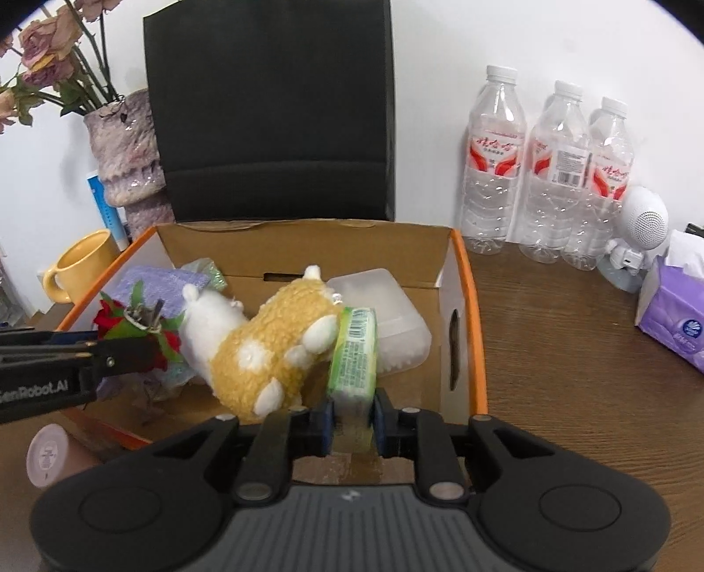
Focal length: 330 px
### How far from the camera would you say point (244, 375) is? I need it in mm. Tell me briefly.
About 188 mm.

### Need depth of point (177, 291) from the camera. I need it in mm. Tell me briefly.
Roughly 249 mm from the viewpoint.

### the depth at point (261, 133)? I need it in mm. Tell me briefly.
I'd say 262 mm.

